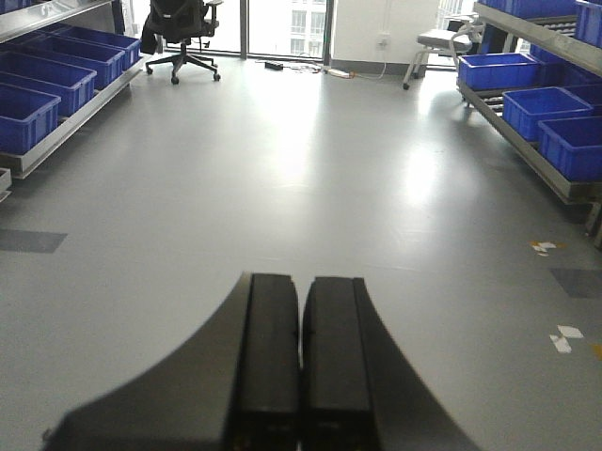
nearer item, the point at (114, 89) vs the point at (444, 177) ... the point at (444, 177)
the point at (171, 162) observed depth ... 2.44 m
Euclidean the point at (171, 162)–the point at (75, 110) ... 0.55 m
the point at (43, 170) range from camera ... 2.27 m
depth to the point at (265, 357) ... 0.09 m
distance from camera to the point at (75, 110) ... 2.41 m
